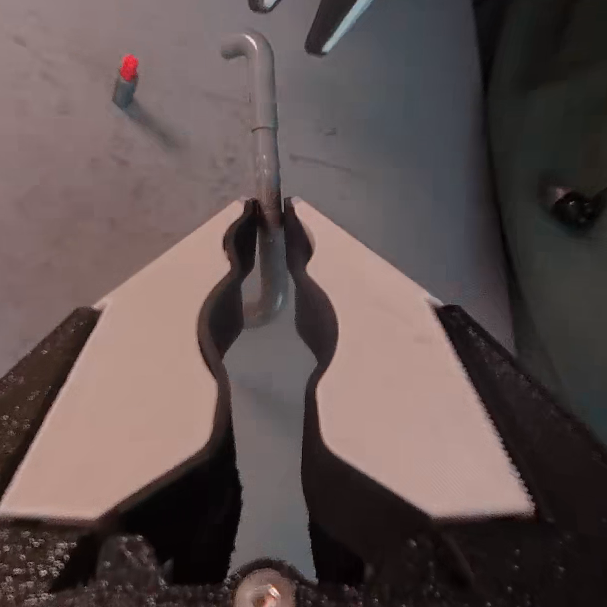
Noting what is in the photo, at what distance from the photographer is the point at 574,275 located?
21.3 cm

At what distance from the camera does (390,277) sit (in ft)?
0.346

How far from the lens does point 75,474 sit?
0.227 ft

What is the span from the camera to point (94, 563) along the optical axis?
6.2 centimetres

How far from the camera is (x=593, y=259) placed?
0.681ft

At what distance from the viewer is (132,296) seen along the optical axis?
98 mm

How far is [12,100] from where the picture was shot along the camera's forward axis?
16.8cm

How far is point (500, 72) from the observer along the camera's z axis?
0.836 feet
